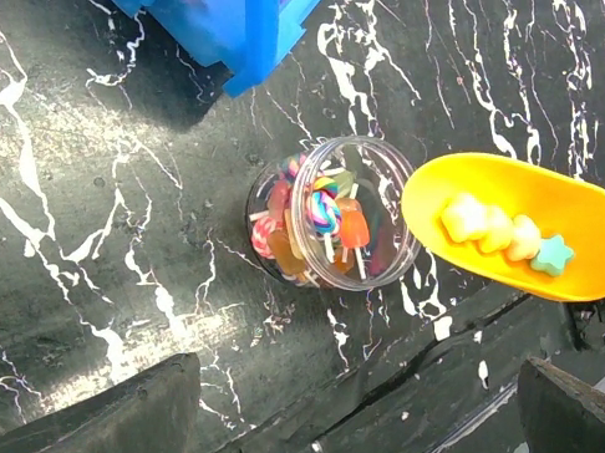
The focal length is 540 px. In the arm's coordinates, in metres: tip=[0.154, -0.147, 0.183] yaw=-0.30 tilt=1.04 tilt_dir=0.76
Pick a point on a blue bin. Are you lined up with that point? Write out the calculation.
Blue bin: at (240, 32)
Going straight down, the gripper lands at: (153, 330)
Offset right in the image ~ 0.021 m
Offset up in the image ~ 0.139 m
Image right, in the arm's axes = (cos(yaw), sin(yaw)) = (cos(-0.30), sin(-0.30)) = (0.955, -0.296)
Image up, in the arm's axes = (-sin(yaw), cos(yaw)) = (0.296, 0.955)
Move = offset right * image right + offset up * image up = 0.021 * (0.955, -0.296) + 0.139 * (0.296, 0.955) = (0.061, 0.127) m
Target = tip + move = (0.154, -0.147) + (0.061, 0.127) = (0.215, -0.020) m
Distance to move = sqrt(0.061**2 + 0.127**2) = 0.141 m
Lined up (within 0.02 m)? 0.141 >= 0.02, so no
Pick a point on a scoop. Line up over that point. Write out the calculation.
Scoop: at (574, 210)
Going straight down, the gripper lands at: (153, 330)
Offset right in the image ~ 0.163 m
Offset up in the image ~ 0.062 m
Image right, in the arm's axes = (cos(yaw), sin(yaw)) = (cos(-0.30), sin(-0.30)) = (0.955, -0.296)
Image up, in the arm's axes = (-sin(yaw), cos(yaw)) = (0.296, 0.955)
Move = offset right * image right + offset up * image up = 0.163 * (0.955, -0.296) + 0.062 * (0.296, 0.955) = (0.174, 0.011) m
Target = tip + move = (0.154, -0.147) + (0.174, 0.011) = (0.328, -0.136) m
Distance to move = sqrt(0.174**2 + 0.011**2) = 0.174 m
Already lined up (within 0.02 m)? 0.174 >= 0.02, so no
